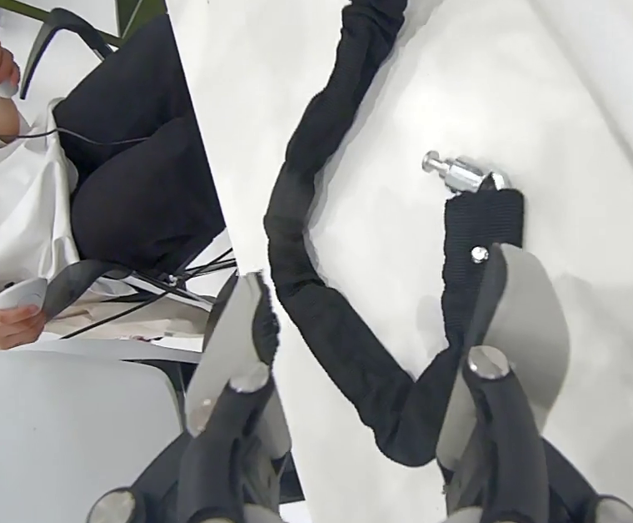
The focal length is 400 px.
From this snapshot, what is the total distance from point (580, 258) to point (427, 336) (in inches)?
3.33

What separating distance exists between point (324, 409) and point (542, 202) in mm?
189

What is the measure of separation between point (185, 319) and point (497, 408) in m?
0.923

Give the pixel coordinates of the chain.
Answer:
(299, 185)

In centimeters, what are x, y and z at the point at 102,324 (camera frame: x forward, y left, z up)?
(80.8, 40.8, -12.0)

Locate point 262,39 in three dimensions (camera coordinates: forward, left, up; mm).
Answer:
(310, 42, 167)

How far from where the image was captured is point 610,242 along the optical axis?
136mm

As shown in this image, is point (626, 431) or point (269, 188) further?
point (269, 188)

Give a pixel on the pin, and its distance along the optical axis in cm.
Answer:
(456, 175), 17.5 cm

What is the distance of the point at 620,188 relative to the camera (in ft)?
0.436

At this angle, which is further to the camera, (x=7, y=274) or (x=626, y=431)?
(x=7, y=274)

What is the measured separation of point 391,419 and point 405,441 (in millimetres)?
12

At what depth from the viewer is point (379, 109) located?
22.2 centimetres

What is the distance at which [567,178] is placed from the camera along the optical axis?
14.7cm

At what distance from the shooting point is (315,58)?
263 mm

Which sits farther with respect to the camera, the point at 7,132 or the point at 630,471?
the point at 7,132

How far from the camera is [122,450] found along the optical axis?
0.382 metres

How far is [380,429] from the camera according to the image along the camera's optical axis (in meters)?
0.193

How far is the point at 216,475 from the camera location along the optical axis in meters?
0.069
